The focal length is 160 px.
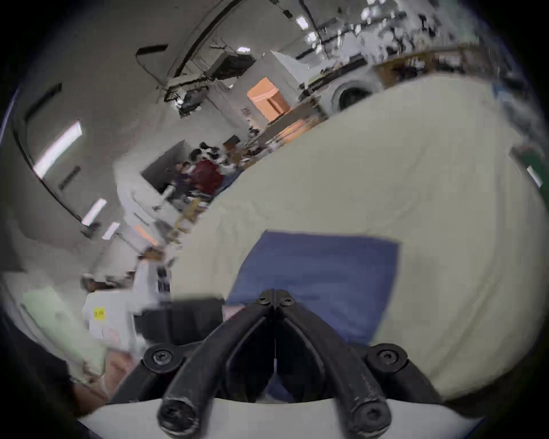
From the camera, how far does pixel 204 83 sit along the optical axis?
433.3 centimetres

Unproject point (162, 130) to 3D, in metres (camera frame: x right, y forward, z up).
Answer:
(-3.619, 3.924, 2.889)

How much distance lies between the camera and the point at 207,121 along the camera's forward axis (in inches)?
199.77

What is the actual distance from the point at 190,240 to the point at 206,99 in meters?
6.71

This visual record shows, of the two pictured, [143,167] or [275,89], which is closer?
[143,167]

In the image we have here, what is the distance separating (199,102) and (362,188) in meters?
7.14

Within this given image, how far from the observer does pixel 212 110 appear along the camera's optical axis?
5.27m

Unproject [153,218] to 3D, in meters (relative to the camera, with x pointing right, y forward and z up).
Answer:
(-3.408, 3.791, 0.037)

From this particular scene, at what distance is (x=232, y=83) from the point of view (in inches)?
192.84

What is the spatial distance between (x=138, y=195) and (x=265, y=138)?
3908mm

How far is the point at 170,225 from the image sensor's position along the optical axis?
154.22 inches

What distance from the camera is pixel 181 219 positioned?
1919mm

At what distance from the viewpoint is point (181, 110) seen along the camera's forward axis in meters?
4.36

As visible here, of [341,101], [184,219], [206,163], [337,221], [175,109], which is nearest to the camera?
[337,221]

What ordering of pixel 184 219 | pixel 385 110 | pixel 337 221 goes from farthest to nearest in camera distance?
pixel 184 219 > pixel 385 110 > pixel 337 221

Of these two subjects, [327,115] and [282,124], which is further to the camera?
[282,124]

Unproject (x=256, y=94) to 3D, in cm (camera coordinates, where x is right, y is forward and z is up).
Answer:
(-70.8, 527.1, 503.0)

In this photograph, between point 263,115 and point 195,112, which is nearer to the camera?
point 195,112

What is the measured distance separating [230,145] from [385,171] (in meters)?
5.90

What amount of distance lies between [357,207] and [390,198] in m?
0.06

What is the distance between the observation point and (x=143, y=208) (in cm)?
367.2

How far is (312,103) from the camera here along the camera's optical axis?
1226 millimetres

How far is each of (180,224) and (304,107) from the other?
198.2 cm
